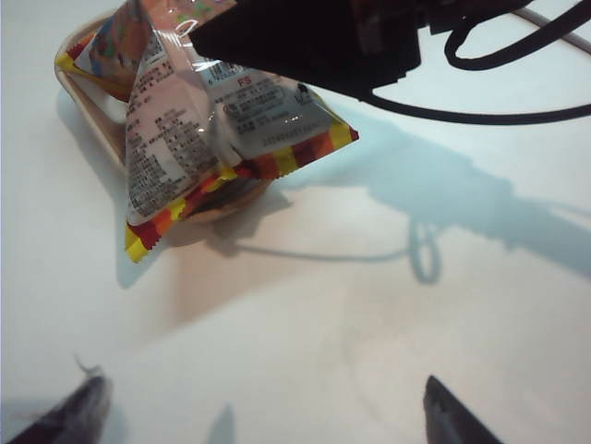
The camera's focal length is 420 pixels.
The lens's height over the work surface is 0.29 m.
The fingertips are 0.18 m off the work surface.
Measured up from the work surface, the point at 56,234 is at 0.00 m.
